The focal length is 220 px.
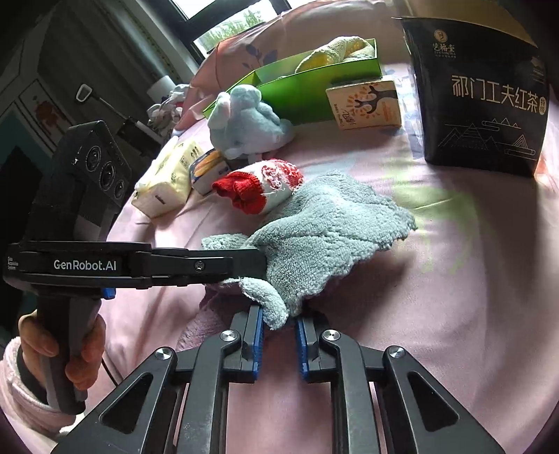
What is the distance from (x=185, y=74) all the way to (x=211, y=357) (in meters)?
1.569

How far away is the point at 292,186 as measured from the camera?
15.5 cm

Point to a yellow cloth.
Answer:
[332,50]

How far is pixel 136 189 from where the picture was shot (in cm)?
25.7

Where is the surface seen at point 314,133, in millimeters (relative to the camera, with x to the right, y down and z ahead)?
(43, -125, 232)

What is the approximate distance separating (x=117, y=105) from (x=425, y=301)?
2.054m

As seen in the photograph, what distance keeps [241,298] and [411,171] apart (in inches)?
6.07

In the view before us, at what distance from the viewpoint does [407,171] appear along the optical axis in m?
0.142

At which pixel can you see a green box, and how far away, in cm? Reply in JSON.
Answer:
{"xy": [314, 87], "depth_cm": 20.2}

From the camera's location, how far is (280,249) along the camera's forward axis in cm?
11.5

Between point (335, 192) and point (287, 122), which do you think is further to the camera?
point (287, 122)

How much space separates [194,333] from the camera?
119 mm

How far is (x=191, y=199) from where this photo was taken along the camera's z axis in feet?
0.901

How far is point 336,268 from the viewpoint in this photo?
0.093m

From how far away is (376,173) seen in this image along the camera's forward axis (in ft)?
0.508

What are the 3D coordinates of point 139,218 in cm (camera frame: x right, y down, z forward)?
(-25.3, -3.8, 33.7)

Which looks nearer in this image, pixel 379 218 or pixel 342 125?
pixel 379 218

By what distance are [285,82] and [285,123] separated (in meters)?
0.056

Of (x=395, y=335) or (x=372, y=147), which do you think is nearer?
(x=395, y=335)
